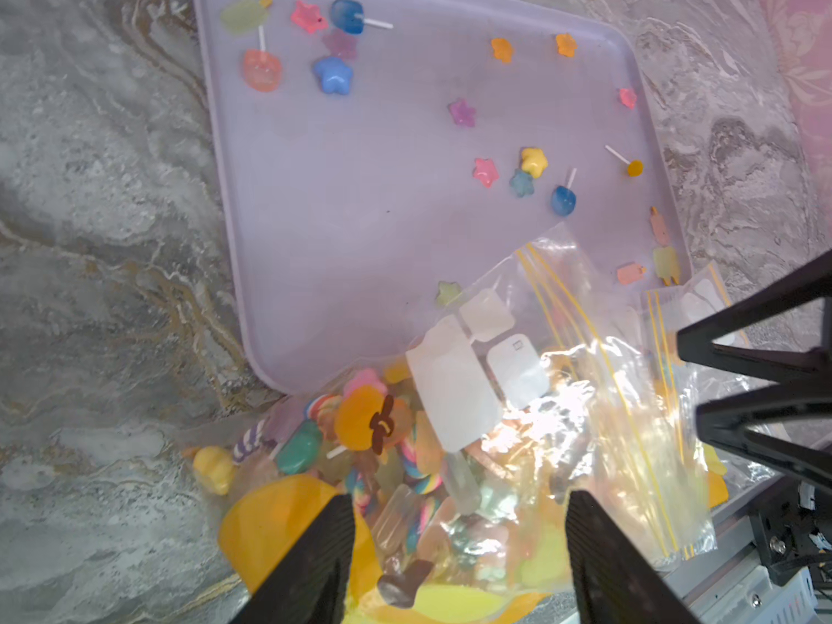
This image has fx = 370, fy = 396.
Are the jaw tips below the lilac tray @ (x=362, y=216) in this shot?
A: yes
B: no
A
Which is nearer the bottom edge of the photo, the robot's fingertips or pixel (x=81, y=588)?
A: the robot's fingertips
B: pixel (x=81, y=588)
B
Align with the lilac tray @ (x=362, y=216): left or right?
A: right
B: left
B
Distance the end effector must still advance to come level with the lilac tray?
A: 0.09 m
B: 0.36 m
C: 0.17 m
C
